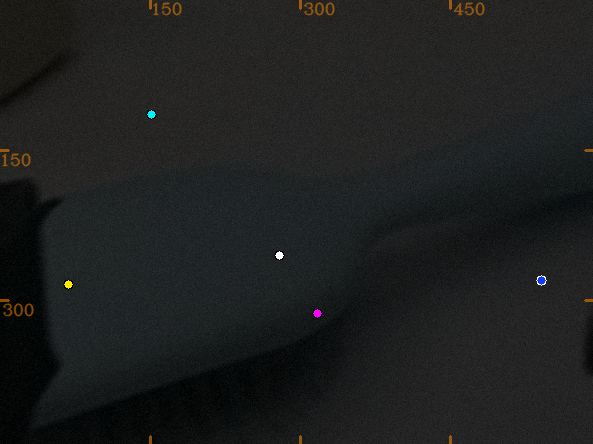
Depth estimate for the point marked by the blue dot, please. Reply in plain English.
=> 23.3 cm from the camera.
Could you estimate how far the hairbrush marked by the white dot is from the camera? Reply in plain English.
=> That's 19.3 cm.
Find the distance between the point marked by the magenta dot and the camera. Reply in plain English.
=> Maybe 18.8 cm.
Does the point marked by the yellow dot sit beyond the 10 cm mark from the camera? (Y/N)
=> Y
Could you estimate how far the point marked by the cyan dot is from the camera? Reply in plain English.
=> I'd estimate 33.1 cm.
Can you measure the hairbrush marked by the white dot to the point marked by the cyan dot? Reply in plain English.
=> It's about 15.5 cm.
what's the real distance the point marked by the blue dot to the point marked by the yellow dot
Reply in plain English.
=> ~12.0 cm
